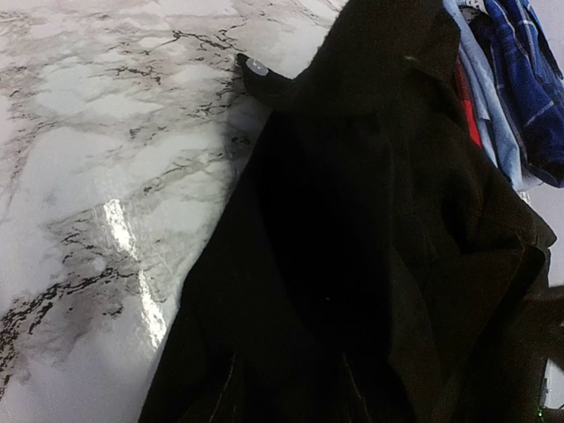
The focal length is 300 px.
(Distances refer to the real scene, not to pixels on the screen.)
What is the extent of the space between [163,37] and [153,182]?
6.9cm

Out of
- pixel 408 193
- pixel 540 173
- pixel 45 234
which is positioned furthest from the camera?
pixel 540 173

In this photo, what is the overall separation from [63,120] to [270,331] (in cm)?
10.7

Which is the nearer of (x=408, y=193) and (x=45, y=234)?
(x=45, y=234)

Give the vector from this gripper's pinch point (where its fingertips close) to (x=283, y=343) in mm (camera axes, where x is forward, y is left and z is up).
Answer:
(8, 2, 8)

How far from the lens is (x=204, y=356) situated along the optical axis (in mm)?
91

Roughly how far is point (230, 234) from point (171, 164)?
0.111 ft

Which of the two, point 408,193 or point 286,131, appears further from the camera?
point 408,193

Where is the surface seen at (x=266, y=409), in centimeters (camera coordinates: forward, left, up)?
(9.3, 0.8, -7.0)

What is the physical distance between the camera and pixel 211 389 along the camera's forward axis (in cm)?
7.1

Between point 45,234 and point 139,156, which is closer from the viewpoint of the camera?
point 45,234

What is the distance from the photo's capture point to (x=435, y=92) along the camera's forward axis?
167 millimetres

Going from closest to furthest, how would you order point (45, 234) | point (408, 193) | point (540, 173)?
1. point (45, 234)
2. point (408, 193)
3. point (540, 173)

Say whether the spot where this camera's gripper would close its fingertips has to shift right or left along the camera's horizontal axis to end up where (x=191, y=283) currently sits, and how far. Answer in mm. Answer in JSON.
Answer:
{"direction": "left", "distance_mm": 34}

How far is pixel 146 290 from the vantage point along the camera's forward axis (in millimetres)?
88

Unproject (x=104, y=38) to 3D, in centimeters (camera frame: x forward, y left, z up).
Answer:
(9.2, 7.6, 7.5)

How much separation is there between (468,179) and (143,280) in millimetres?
180

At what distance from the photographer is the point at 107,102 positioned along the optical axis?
9.1cm

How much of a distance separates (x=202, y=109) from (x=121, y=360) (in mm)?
98

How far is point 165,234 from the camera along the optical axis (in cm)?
9.6

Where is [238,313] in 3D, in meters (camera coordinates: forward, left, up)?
(0.099, 0.017, -0.033)

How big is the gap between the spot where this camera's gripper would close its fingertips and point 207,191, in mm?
71

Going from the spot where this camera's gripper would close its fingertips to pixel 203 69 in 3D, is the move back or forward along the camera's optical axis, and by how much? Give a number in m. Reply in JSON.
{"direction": "forward", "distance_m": 0.023}

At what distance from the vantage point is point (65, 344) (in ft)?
0.228

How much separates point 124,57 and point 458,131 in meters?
0.192

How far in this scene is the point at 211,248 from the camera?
102 mm

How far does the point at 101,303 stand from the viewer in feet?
0.260
